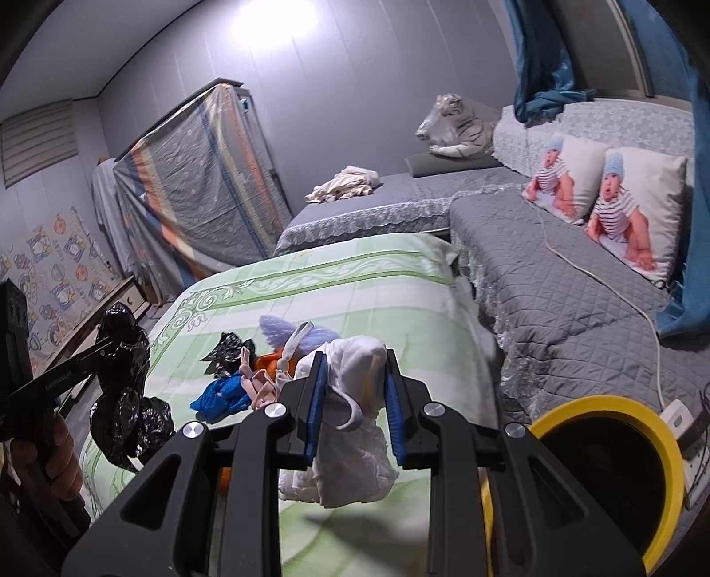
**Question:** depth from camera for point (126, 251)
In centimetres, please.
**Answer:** 217.6

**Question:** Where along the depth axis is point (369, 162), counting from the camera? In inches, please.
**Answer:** 82.0

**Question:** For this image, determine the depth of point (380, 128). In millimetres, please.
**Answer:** 1926

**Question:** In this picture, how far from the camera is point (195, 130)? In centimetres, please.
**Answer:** 154.1

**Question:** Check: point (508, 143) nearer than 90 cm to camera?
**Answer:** no

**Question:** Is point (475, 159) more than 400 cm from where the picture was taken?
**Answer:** no

